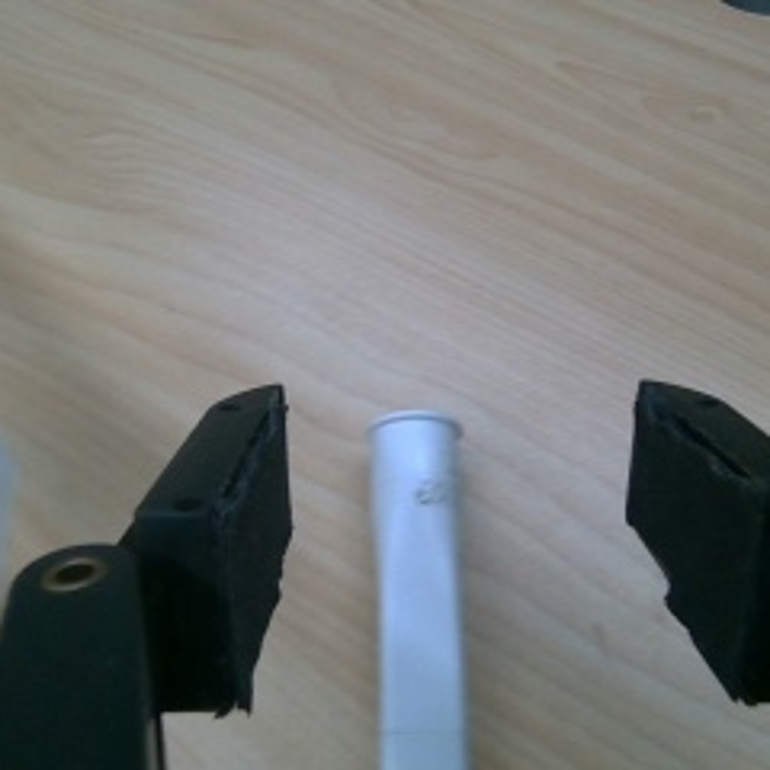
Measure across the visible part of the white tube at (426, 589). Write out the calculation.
Real span ≈ 1.9 cm
Endpoints: (381, 591), (461, 589)
Span in the image = sqrt((461 - 381)^2 + (591 - 589)^2) = 80 px
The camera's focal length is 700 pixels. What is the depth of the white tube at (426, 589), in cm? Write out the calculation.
Distance = focal length * real span / span in the image = 700 * 1.9 / 80 = 16.6 cm
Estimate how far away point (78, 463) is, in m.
0.21
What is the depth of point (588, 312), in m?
0.23
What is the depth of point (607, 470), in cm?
20.3
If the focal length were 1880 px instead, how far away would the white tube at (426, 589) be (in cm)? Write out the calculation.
Distance = focal length * real span / span in the image = 1880 * 1.9 / 80 = 44.6 cm
